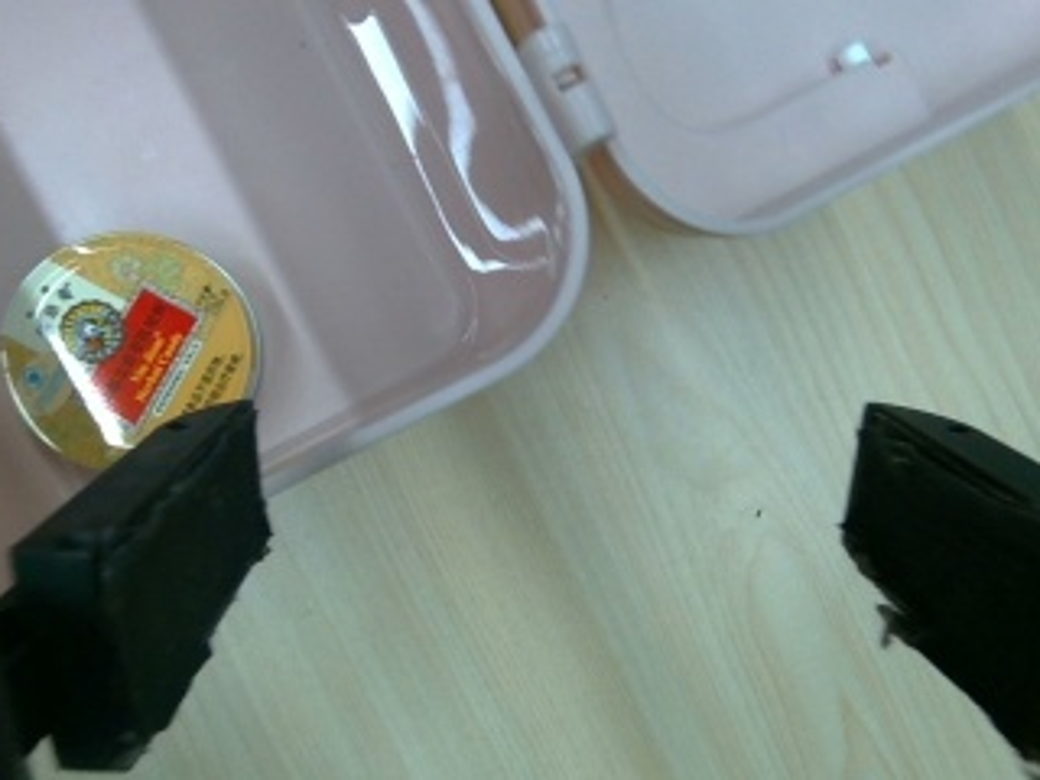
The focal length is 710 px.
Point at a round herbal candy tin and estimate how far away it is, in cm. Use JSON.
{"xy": [128, 349], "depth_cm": 20.4}
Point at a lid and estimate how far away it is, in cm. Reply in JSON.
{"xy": [762, 102], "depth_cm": 15.0}
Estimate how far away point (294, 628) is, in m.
0.234
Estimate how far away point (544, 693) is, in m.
0.245
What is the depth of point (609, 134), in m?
0.114
